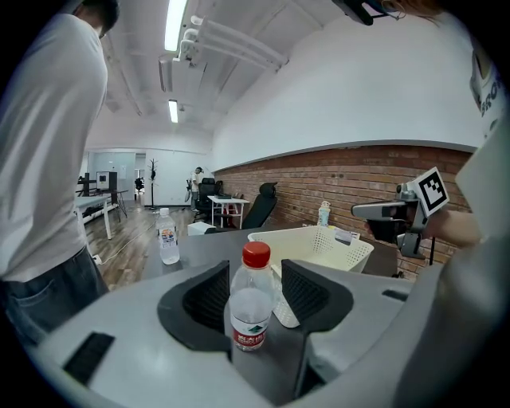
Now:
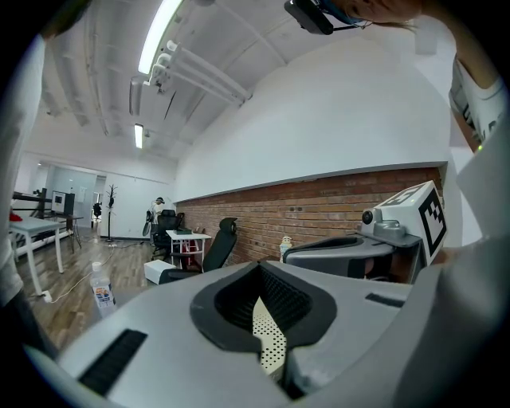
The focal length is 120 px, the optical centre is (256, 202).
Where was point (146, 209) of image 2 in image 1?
[186, 179]
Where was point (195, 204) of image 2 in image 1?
[234, 171]
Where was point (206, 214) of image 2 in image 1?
[245, 181]
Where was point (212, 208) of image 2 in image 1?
[251, 175]
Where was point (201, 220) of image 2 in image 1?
[239, 186]
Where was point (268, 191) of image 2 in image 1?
[310, 157]
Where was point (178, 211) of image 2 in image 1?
[216, 179]
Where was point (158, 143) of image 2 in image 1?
[192, 116]
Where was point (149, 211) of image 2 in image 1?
[188, 180]
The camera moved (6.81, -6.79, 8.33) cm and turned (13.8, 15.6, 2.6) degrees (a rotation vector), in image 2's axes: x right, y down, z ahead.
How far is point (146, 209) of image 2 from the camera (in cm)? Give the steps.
In image 1: (186, 179)
Lens distortion: too large to triangulate
Depth: about 327.6 cm
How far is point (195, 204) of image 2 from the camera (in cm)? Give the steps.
In image 1: (234, 171)
Lens distortion: small
With the camera's turn undone = (234, 171) rotated by (-13.8, -15.6, -2.6) degrees = (198, 201)
Shift in x = 198 - 195 = 3 px, too small to triangulate
Depth: about 254.0 cm
